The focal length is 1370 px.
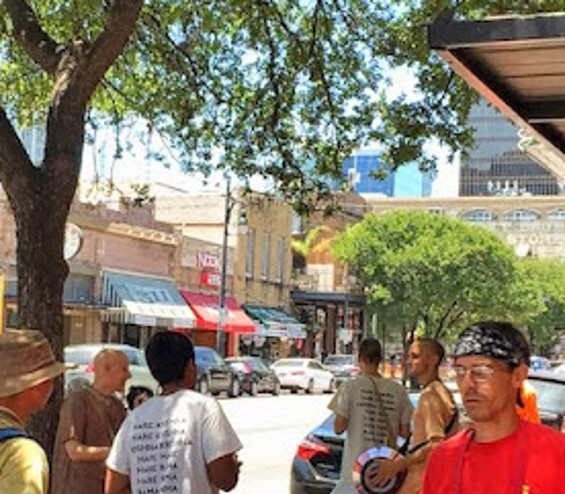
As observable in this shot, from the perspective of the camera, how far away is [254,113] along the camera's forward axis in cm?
1338

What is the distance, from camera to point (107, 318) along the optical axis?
162ft

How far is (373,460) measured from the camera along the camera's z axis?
25.1 feet

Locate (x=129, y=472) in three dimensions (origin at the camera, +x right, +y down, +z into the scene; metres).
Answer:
(-0.59, 0.87, 5.23)

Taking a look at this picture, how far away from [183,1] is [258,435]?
15319 mm

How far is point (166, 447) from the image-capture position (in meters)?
5.18

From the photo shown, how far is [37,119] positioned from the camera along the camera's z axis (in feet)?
50.0

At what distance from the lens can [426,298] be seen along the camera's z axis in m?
65.0

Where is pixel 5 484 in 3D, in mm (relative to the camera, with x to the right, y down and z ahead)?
(-719, 616, 3484)

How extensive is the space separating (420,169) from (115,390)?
602 cm

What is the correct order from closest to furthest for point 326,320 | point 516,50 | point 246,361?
point 516,50
point 246,361
point 326,320

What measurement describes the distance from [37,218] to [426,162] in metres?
5.39

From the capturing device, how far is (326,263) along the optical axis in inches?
3011

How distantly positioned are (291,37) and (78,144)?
4.69m

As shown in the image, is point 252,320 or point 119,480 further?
point 252,320

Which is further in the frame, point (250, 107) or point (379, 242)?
point (379, 242)

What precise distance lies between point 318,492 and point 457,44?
8.18 meters

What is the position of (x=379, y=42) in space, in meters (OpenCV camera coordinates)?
(0.91, -1.94, 13.26)

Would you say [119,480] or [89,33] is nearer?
[119,480]

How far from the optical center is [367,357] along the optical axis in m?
8.92

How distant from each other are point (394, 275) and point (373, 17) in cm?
5166

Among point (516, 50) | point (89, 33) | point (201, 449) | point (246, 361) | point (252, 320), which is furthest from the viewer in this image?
point (252, 320)

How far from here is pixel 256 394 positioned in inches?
1910
